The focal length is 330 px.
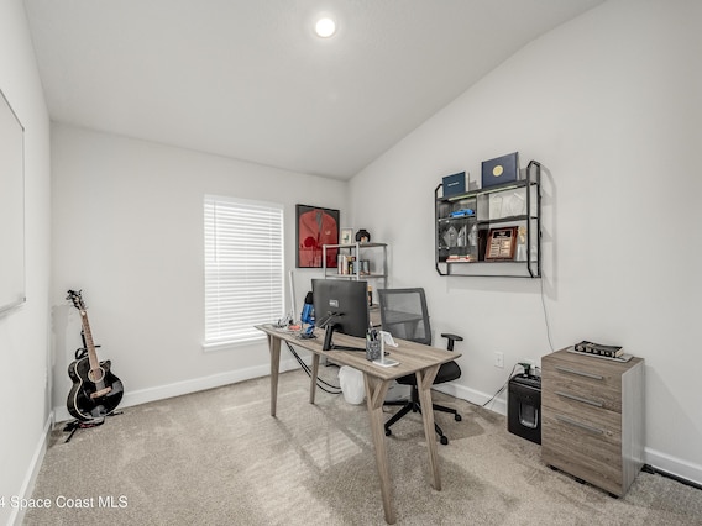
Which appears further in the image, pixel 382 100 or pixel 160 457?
pixel 382 100

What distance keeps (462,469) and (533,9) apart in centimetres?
316

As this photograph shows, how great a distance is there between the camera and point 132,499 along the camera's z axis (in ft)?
6.17

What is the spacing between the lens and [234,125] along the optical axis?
3118mm

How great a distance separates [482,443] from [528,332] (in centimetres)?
94

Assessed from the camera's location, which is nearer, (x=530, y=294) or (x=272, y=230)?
(x=530, y=294)

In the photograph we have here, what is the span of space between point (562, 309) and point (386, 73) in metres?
2.34

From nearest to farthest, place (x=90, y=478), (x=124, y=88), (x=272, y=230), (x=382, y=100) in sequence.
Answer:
1. (x=90, y=478)
2. (x=124, y=88)
3. (x=382, y=100)
4. (x=272, y=230)

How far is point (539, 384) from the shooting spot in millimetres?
2399

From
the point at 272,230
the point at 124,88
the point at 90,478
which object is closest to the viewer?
the point at 90,478

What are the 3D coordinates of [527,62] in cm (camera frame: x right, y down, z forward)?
(143, -163, 268)

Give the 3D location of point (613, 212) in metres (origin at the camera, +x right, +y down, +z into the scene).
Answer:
(1.79, -0.34, 2.24)

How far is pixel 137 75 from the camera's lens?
95.7 inches

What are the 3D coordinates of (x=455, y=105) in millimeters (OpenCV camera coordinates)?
(1016, -1531, 3211)

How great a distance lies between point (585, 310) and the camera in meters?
2.37

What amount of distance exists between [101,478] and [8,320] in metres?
1.19

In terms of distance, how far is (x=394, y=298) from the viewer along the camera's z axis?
2899 millimetres

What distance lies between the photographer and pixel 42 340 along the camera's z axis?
238 centimetres

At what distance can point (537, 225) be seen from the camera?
2598 millimetres

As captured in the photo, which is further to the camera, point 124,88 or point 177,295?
point 177,295

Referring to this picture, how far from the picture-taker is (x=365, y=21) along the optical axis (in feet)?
7.41

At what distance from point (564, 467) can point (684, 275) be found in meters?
1.36

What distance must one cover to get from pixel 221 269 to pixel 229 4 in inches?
95.0
